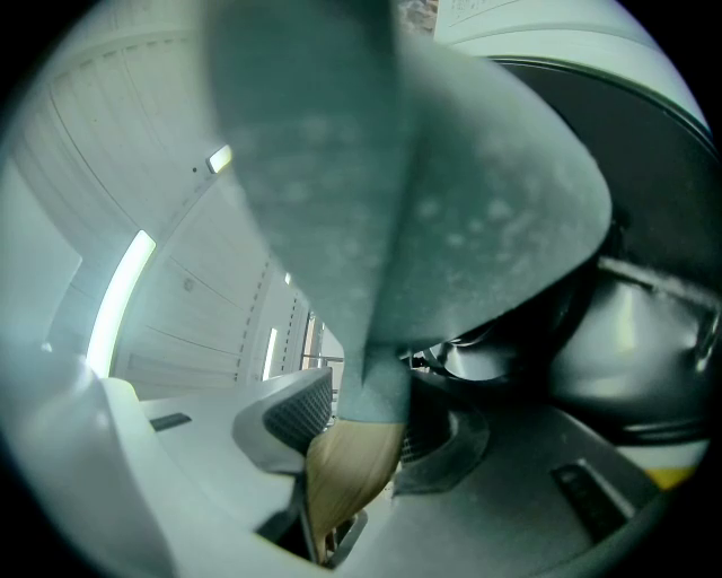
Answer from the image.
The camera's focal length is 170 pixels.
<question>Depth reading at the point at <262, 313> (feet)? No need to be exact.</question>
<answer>9 ft</answer>
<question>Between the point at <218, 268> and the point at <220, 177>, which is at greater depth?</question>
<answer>The point at <218, 268></answer>
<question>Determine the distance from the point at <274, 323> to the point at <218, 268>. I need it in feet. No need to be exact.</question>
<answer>7 ft</answer>
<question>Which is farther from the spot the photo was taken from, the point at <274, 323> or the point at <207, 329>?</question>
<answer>The point at <274, 323></answer>
